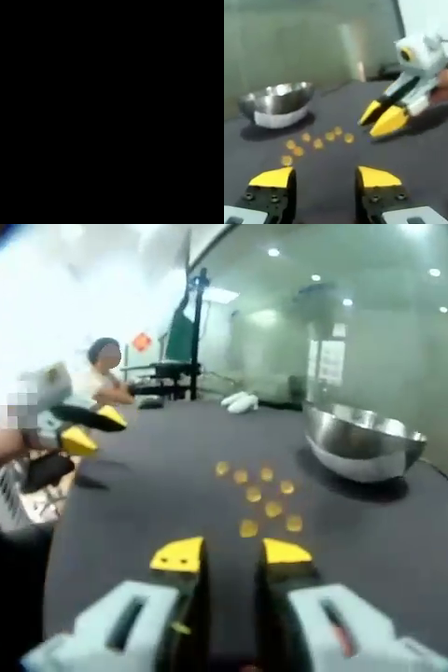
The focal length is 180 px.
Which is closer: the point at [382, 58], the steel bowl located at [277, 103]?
the steel bowl located at [277, 103]

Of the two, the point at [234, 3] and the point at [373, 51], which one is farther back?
the point at [373, 51]

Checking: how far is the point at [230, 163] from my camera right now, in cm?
26.4 cm

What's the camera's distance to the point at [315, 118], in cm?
44.3 cm

